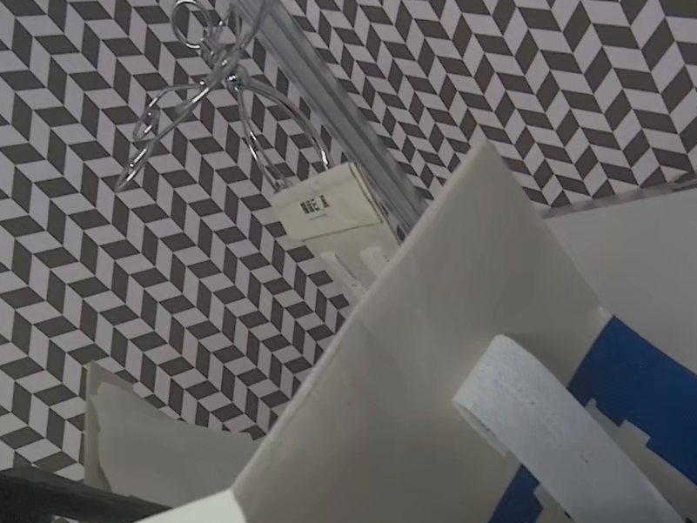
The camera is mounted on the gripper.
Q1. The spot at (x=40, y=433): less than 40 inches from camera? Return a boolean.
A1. true

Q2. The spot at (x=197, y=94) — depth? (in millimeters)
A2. approx. 655 millimeters

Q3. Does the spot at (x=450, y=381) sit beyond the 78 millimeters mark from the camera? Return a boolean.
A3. true

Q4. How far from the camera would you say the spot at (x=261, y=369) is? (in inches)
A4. approx. 27.5 inches

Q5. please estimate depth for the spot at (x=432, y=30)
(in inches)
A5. approx. 24.2 inches

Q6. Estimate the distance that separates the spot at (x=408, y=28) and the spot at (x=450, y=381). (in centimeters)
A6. approx. 52.0 centimeters

